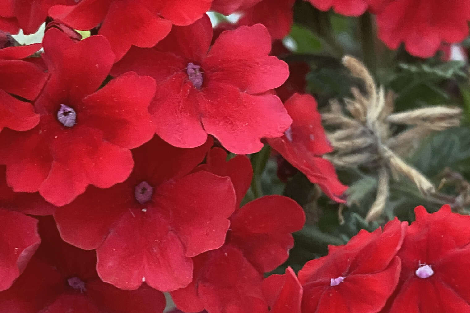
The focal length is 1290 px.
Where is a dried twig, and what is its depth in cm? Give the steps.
Position in the image: (381, 134)
Opposite edges: (343, 60), (428, 194)
Size in pixels = sqrt((428 - 343)**2 + (194 - 60)**2) = 159 px
True size ~ 2.7 cm
Distance from the camera = focal length * true size / size in pixels = 1290 * 2.7 / 159 = 21.9 cm
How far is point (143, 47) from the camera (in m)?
0.182
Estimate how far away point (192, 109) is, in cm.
18.0
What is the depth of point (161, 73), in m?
0.182
